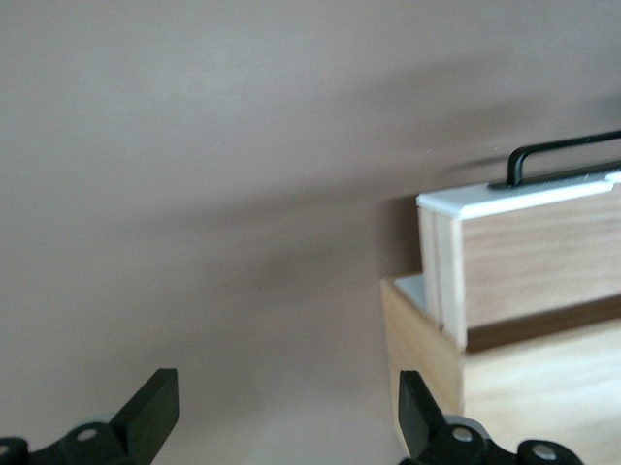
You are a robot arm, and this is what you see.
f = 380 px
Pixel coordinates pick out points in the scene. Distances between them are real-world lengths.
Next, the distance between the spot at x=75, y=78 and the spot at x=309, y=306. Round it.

0.37 m

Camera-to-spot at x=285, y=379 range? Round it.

0.52 m

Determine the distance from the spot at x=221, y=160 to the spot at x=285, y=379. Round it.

0.31 m

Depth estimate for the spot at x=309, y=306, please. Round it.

0.50 m

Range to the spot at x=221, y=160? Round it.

0.43 m

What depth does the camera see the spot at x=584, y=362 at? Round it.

0.33 m

